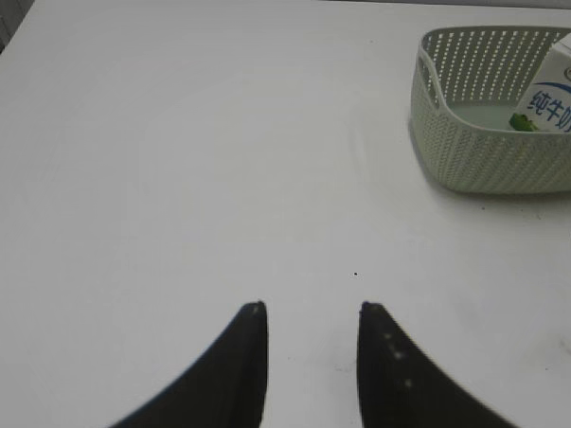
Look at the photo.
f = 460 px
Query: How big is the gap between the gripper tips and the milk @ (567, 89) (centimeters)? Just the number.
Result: 37.9
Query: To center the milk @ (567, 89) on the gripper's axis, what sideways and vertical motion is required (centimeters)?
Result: 21.8 right, 3.0 up
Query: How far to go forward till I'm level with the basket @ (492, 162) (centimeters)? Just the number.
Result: 25.7
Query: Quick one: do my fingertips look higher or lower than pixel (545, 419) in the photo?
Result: Higher
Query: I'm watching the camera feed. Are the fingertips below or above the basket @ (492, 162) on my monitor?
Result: Below
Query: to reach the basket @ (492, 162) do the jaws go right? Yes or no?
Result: Yes
